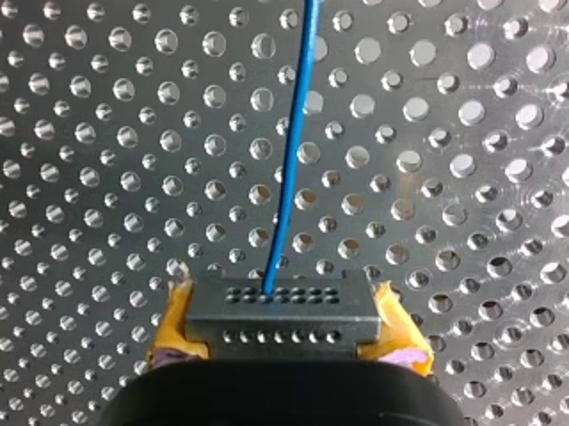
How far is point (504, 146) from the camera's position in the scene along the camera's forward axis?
20.4 cm

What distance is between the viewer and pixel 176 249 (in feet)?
0.81

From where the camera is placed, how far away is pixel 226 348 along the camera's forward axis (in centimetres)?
12.2

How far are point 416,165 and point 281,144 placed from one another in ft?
0.18

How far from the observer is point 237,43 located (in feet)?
0.69

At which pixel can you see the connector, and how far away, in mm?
[283,307], 123 mm

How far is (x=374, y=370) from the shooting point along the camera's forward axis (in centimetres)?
8.6

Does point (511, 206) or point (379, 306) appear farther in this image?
point (511, 206)

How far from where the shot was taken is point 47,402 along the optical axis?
0.29m

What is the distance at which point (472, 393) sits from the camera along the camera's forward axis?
24.2cm

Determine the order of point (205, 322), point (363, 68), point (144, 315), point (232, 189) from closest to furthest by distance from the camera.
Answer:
1. point (205, 322)
2. point (363, 68)
3. point (232, 189)
4. point (144, 315)

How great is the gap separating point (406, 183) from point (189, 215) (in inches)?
3.76

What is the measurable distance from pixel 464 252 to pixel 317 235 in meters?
0.06

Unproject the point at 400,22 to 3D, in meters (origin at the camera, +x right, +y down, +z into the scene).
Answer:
(0.042, -0.069, 0.197)

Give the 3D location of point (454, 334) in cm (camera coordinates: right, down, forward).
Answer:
(7.4, 5.3, 23.2)

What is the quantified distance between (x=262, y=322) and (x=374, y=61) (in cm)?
12.2

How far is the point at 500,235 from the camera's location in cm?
21.5

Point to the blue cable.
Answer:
(292, 151)
